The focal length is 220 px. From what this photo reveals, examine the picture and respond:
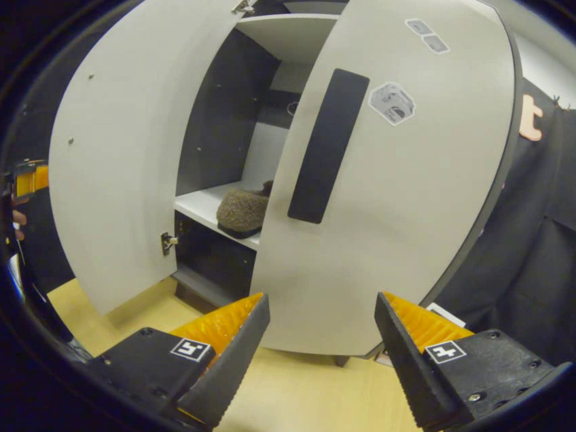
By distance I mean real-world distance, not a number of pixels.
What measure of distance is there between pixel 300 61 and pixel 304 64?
17mm

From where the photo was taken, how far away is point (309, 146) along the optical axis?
0.175 meters

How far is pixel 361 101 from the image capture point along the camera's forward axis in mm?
151

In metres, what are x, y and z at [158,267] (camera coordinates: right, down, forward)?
(-0.289, 0.128, 0.405)

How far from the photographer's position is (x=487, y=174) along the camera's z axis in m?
0.161

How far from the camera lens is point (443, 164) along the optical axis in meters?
0.173

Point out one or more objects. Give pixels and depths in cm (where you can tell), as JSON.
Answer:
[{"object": "shoe cabinet", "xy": [293, 37]}, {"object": "brown fuzzy shoe", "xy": [244, 212], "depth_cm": 32.3}]

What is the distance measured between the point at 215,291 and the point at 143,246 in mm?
190

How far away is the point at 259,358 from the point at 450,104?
611 mm

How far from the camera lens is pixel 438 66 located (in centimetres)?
12.9

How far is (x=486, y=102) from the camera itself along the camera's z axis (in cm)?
12.7

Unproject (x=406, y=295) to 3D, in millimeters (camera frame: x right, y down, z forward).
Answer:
(160, 129, 250)

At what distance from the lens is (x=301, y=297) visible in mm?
279

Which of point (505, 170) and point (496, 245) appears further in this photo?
point (496, 245)

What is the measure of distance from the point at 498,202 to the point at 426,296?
0.686 m

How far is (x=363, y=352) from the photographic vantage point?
329 mm

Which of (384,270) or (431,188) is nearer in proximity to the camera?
(431,188)

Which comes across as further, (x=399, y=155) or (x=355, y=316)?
(x=355, y=316)
